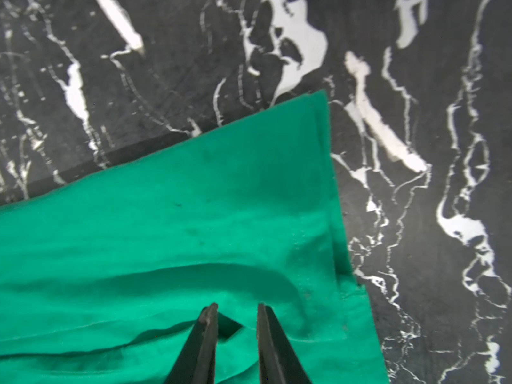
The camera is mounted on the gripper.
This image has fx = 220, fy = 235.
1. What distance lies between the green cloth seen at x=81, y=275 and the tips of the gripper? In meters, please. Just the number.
0.130
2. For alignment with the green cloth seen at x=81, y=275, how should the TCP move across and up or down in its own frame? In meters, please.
left by 0.115, then down by 0.031
